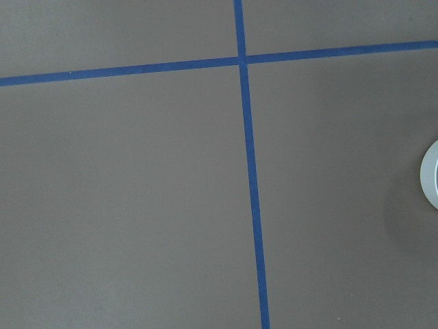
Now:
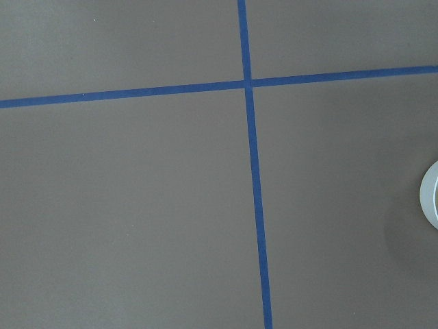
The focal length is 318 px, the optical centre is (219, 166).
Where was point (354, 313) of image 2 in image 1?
[352, 296]
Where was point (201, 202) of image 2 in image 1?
[195, 184]
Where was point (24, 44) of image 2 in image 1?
[6, 20]
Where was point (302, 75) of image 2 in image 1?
[299, 51]
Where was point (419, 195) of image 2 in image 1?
[420, 174]
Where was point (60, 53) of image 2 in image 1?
[45, 29]
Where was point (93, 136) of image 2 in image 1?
[81, 117]
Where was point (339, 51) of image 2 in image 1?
[338, 25]
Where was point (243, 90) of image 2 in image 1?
[237, 67]
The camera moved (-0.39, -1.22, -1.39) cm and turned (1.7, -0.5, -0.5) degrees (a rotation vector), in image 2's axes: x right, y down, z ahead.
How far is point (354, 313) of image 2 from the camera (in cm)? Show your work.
In image 1: (352, 296)
Lens distortion: small
Corrected for the turn = (352, 296) rotated by (-1.7, 0.5, 0.5) degrees = (356, 309)
Parallax in y = 309 - 313 = -4 px, too small to triangulate
Depth by eye ~ 38.8 cm
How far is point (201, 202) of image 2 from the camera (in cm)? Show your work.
In image 1: (195, 184)
Lens distortion: small
Corrected for the turn = (195, 184) rotated by (-1.7, 0.5, 0.5) degrees = (198, 193)
Parallax in y = 193 - 202 = -9 px, too small to triangulate
Depth by eye ~ 39.3 cm
